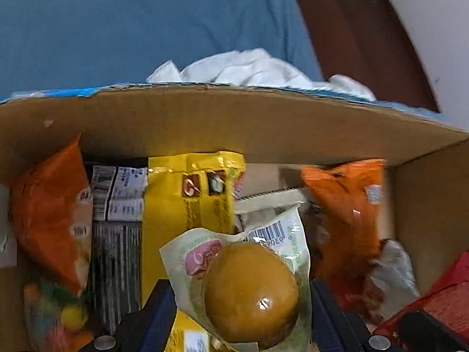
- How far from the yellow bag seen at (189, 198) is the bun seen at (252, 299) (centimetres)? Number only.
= 10.3
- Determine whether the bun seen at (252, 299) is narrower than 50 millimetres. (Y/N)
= Y
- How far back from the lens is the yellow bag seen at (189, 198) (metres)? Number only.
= 0.189
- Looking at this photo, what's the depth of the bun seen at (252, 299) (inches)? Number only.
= 4.0
